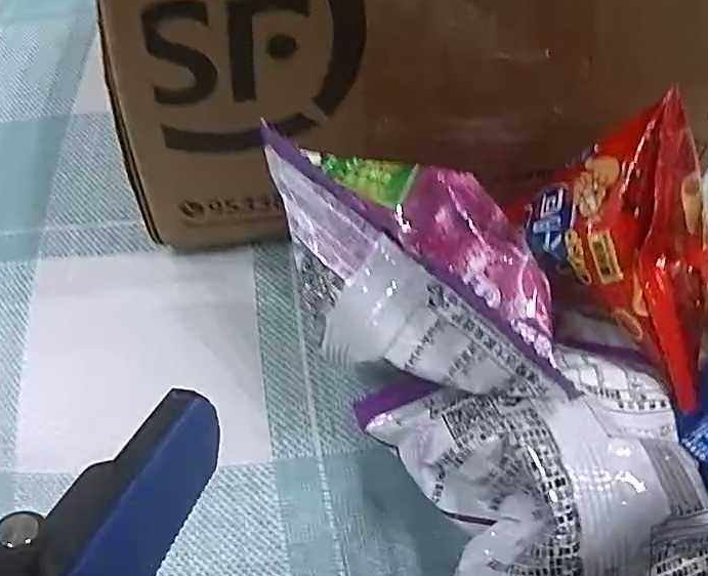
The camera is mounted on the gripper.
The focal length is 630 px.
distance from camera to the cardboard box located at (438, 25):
18.4 centimeters
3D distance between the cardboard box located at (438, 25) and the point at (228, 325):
14.2 centimeters
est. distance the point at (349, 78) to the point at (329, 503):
14.5 centimeters
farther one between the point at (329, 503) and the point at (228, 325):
the point at (228, 325)
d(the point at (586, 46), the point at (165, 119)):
14.7 centimeters
